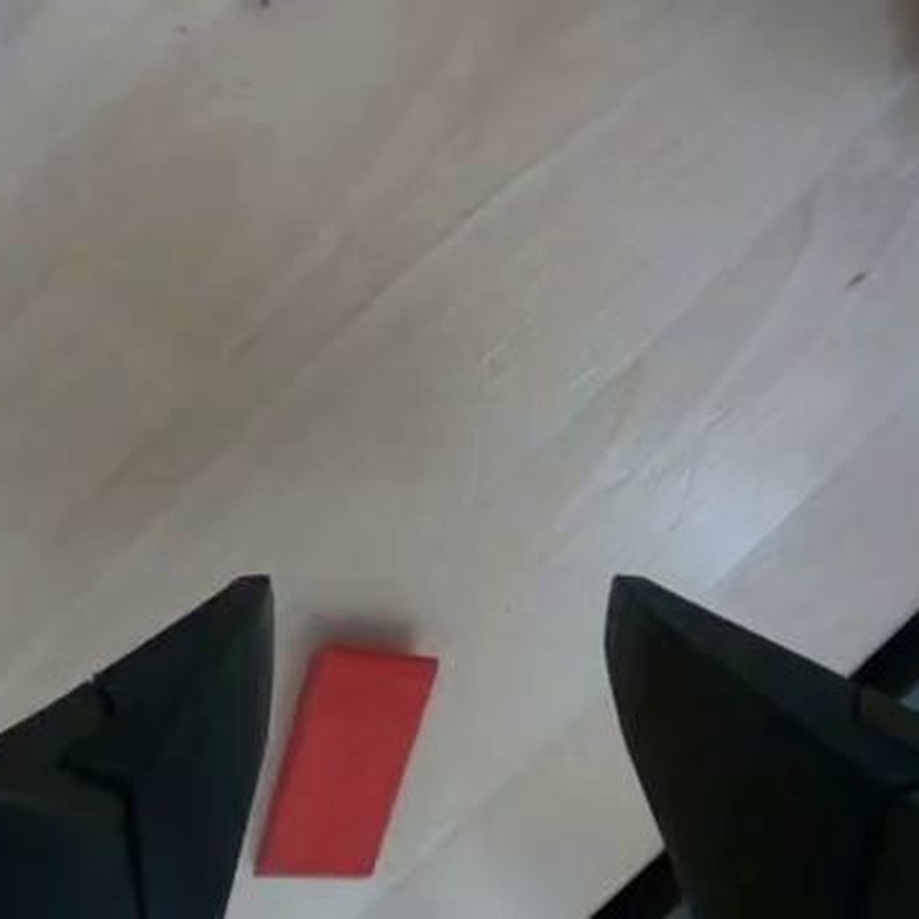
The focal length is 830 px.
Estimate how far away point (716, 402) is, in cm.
14.3
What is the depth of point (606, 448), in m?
0.141
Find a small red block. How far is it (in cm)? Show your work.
Position in the image: (366, 690)
Edges: (287, 750), (398, 781)
Size in the image = √((398 − 287)² + (781 − 750)²) = 115 px
True size ≈ 2.1 cm
Depth = focal length × true size / size in the image = 830 × 2.1 / 115 = 15.2 cm
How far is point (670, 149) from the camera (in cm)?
12.7
